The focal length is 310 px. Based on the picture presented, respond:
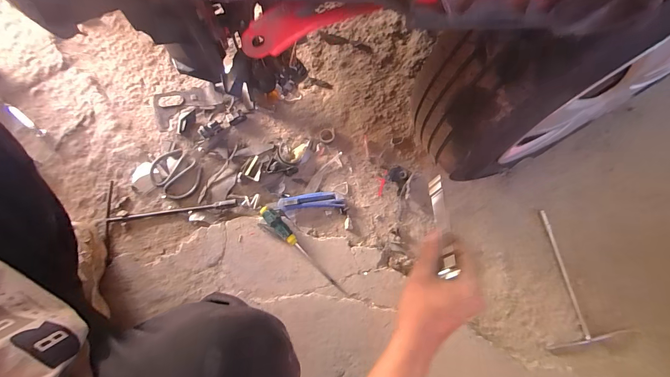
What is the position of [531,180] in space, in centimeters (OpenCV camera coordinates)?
(49.5, -1.9, 75.8)

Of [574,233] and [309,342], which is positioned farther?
[574,233]

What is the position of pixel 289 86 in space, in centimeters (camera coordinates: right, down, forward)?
(-7.9, -17.6, 53.0)

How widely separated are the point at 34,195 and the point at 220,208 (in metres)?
0.318

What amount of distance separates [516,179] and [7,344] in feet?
2.921

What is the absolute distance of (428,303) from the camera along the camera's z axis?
0.309 m

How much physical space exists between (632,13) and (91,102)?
1.037 m

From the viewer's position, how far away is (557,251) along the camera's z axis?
70.8 centimetres

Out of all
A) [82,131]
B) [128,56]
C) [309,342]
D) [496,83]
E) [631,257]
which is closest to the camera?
[496,83]

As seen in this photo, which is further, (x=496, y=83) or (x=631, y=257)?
(x=631, y=257)

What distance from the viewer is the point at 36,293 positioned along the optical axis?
302mm

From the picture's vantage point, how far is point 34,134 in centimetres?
77.0

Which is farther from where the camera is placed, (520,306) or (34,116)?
(34,116)

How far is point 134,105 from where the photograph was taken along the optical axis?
812mm

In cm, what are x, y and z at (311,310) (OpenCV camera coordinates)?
(-5.0, 25.5, 64.2)

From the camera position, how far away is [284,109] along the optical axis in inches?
31.82

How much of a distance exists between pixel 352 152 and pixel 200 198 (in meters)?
0.381

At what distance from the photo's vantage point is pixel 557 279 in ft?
2.257

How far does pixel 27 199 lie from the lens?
438 mm

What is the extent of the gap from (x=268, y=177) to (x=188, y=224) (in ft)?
0.689

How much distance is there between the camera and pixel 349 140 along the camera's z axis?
0.787m

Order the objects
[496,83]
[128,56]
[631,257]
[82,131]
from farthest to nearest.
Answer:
[128,56]
[82,131]
[631,257]
[496,83]

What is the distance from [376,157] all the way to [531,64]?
0.449 meters
